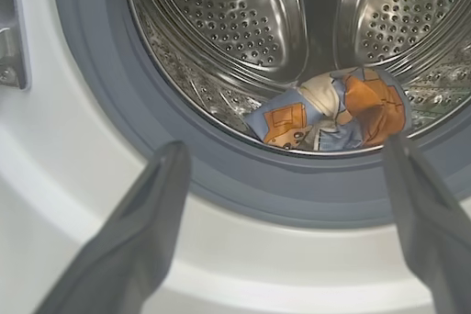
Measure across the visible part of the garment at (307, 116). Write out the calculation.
Physical size ≈ 14.8 cm
Edge pixels: (250, 127), (407, 98)
Size in pixels = √((407 - 250)² + (127 - 98)²) = 160 px
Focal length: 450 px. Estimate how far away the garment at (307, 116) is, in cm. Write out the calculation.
Distance from the camera = focal length × physical size / size in pixels = 450 × 14.8 / 160 = 41.6 cm
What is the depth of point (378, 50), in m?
0.653
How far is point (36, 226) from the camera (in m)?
0.326
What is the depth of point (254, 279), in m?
0.366
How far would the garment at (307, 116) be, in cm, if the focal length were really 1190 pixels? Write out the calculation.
Distance from the camera = focal length × physical size / size in pixels = 1190 × 14.8 / 160 = 110.1 cm
